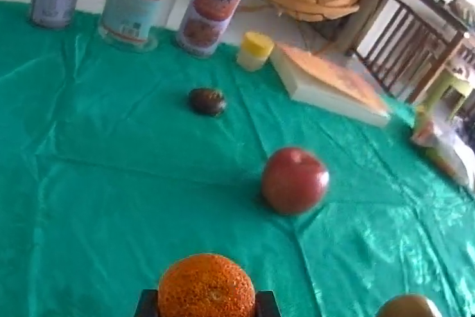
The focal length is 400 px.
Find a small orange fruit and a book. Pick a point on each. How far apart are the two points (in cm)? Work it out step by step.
Small orange fruit: pixel (204, 296), depth ≈ 10.9 cm
Book: pixel (314, 81), depth ≈ 59.0 cm
Gap across the image ≈ 27.6 cm
Depth gap = 59.0 − 10.9 = 48.1 cm
Straight-line distance = √(gap across the image² + depth gap²) = √(27.6² + 48.1²) = 55.5 cm
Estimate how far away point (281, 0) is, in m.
1.783
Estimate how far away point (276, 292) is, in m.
0.331
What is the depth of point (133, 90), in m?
0.434
